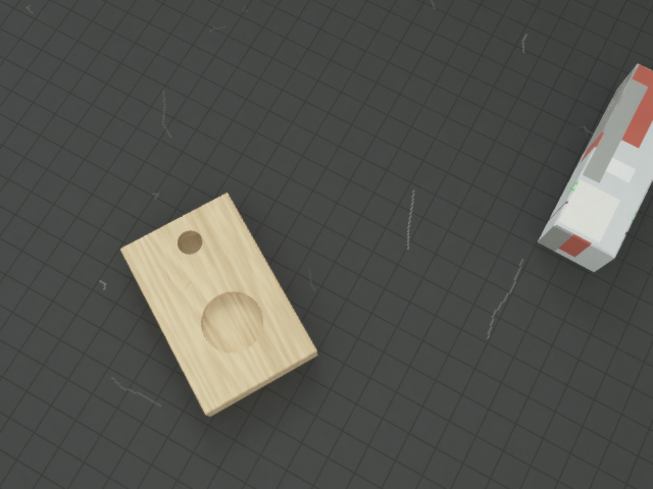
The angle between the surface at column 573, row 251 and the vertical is 0 deg.
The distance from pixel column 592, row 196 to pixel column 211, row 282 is 17.0 cm.
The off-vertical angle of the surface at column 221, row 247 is 90 deg.
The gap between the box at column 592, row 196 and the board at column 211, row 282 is 11.4 cm.
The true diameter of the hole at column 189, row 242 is 1.1 cm.
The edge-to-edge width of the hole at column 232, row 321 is 2.7 cm.
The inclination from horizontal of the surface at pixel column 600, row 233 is 0 deg.
